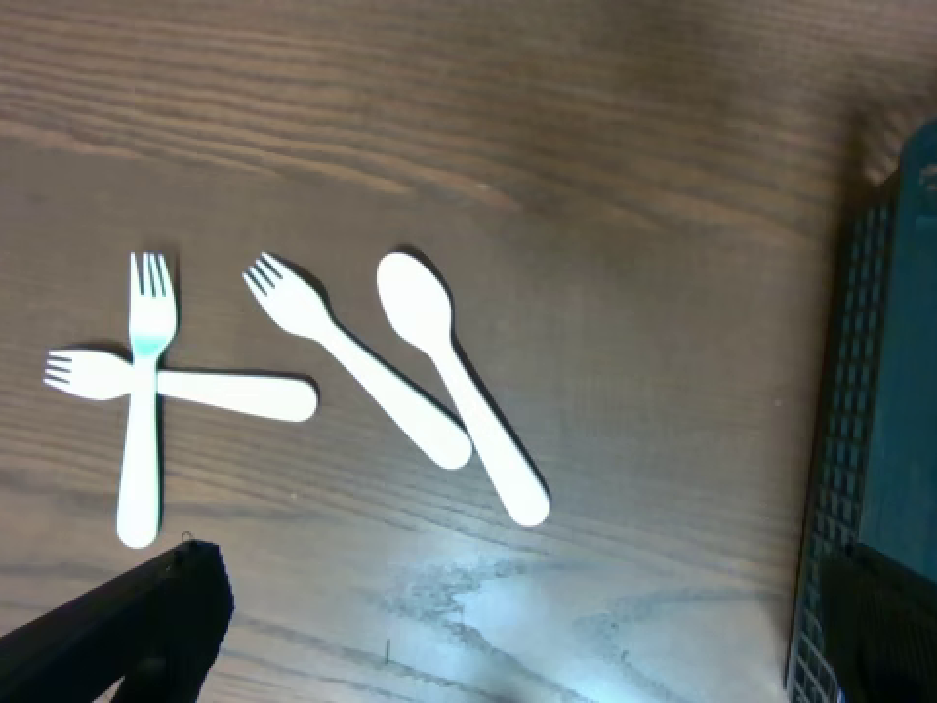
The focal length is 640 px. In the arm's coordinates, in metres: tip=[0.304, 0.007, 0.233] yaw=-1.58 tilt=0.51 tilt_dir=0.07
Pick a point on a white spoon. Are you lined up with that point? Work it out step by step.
White spoon: pixel (416, 301)
Going straight down, the gripper lands at: (532, 440)
Offset right in the picture ≈ -0.063 m
Offset up in the picture ≈ 0.074 m
Picture right, in the arm's axes = (cos(yaw), sin(yaw)) = (cos(-1.58), sin(-1.58)) = (-0.009, -1.000)
Picture up, in the arm's axes = (-sin(yaw), cos(yaw)) = (1.000, -0.009)
Move = offset right × picture right + offset up × picture up = -0.063 × (-0.009, -1.000) + 0.074 × (1.000, -0.009) = (0.075, 0.062) m
Target = tip + move = (0.304, 0.007) + (0.075, 0.062) = (0.379, 0.069) m
Length of the move = √(0.075² + 0.062²) = 0.097 m
Lined up (within 0.02 m)? 0.097 ≥ 0.02, so no
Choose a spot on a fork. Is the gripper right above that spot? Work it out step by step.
Fork: pixel (151, 313)
Going straight down, the gripper lands at: (532, 440)
Offset right in the picture ≈ -0.212 m
Offset up in the picture ≈ 0.068 m
Picture right, in the arm's axes = (cos(yaw), sin(yaw)) = (cos(-1.58), sin(-1.58)) = (-0.009, -1.000)
Picture up, in the arm's axes = (-sin(yaw), cos(yaw)) = (1.000, -0.009)
Move = offset right × picture right + offset up × picture up = -0.212 × (-0.009, -1.000) + 0.068 × (1.000, -0.009) = (0.070, 0.211) m
Target = tip + move = (0.304, 0.007) + (0.070, 0.211) = (0.374, 0.218) m
Length of the move = √(0.070² + 0.211²) = 0.222 m
Lined up (within 0.02 m)? 0.222 ≥ 0.02, so no
